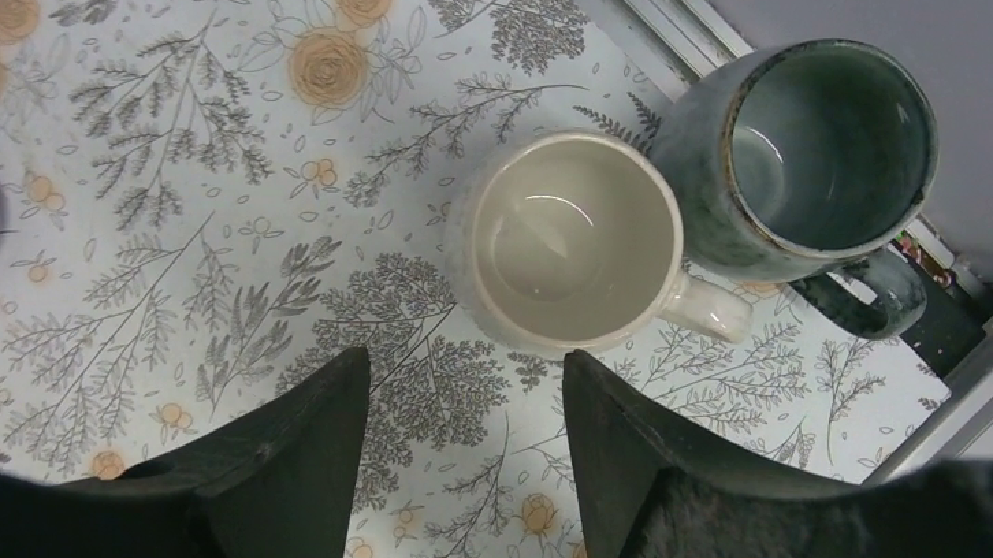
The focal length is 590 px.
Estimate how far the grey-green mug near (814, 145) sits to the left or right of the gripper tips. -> Right 16.0 centimetres.
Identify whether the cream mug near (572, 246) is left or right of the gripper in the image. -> Right.
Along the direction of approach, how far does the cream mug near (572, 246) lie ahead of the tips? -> Roughly 12.2 centimetres.
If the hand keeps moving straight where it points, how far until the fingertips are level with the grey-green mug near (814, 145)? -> Roughly 14.2 centimetres.
